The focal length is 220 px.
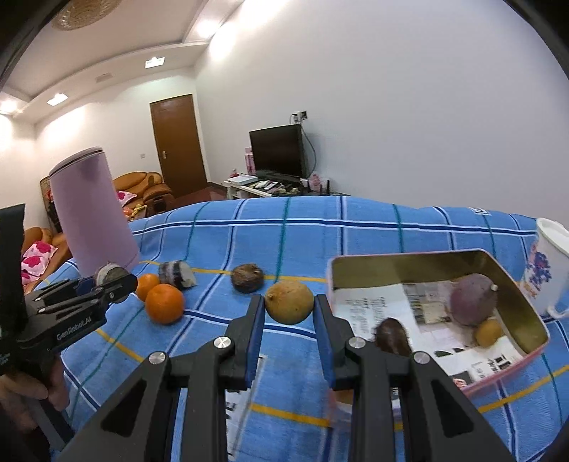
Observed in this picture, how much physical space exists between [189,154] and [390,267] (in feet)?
15.15

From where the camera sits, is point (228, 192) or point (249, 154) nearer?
point (249, 154)

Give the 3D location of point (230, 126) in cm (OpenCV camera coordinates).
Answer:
(-79.0, -166.7, 268.2)

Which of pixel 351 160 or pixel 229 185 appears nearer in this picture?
pixel 351 160

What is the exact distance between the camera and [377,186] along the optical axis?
52.05 inches

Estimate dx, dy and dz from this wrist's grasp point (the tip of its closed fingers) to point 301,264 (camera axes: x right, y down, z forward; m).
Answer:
(0.016, -0.012, 0.142)

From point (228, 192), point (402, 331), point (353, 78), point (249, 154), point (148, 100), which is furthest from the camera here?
point (148, 100)

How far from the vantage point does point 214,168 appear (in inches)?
151.56

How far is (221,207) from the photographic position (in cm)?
34.9

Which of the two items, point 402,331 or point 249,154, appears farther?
point 249,154

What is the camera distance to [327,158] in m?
1.58

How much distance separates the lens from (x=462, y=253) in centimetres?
18.9

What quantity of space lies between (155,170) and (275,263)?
14.588 ft

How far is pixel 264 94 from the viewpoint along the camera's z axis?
185.2cm

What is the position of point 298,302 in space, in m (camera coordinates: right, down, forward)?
(0.006, 0.030, 0.110)

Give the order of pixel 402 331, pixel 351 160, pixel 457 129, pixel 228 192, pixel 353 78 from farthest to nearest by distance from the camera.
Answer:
pixel 228 192 > pixel 351 160 > pixel 353 78 > pixel 457 129 > pixel 402 331

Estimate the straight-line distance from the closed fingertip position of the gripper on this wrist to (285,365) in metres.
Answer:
0.07

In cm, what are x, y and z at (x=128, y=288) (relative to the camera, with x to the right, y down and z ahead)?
(-14.9, 4.1, 16.3)

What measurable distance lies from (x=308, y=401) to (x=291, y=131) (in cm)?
176.4

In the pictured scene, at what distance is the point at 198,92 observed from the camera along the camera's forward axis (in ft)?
10.78

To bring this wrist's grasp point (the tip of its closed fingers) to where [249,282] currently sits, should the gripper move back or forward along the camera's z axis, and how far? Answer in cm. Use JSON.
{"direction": "forward", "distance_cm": 11.5}

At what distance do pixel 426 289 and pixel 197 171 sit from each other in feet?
15.30

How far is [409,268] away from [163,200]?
3.47m

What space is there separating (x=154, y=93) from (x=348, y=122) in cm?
405.9

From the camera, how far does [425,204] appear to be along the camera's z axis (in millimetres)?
1077

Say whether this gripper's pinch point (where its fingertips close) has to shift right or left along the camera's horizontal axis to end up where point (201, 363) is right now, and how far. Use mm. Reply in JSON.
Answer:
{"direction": "left", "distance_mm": 30}

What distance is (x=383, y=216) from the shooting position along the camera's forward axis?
269 mm
